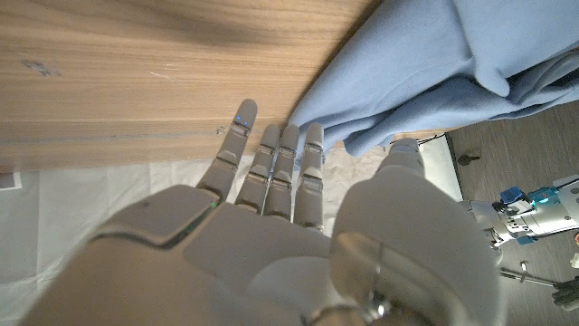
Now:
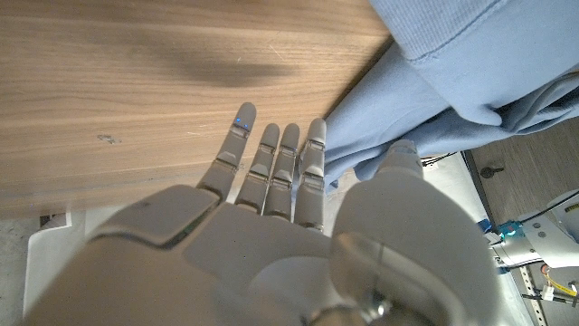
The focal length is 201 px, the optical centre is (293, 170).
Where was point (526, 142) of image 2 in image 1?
[503, 132]
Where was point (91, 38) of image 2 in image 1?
out of view
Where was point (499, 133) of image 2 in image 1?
[505, 106]
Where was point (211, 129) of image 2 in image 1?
[181, 70]
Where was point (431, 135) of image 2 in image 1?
[432, 105]
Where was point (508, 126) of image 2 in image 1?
[515, 98]
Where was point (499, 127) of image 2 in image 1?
[506, 99]
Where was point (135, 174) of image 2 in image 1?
[91, 127]
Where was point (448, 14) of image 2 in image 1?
out of view
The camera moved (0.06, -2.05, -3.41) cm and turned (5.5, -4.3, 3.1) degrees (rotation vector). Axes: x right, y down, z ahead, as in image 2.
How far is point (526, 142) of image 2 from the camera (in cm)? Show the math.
In image 1: (503, 132)
Lens distortion: small
Without the rotation = (503, 132) rotated by (-5.5, 4.3, -3.1) degrees = (531, 137)
Disparity in x = 531 - 526 = 5 px, too small to triangulate
Depth ~ 147.6 cm
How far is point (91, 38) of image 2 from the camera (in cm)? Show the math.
In image 1: out of view, so can't triangulate
Depth ~ 12.8 cm
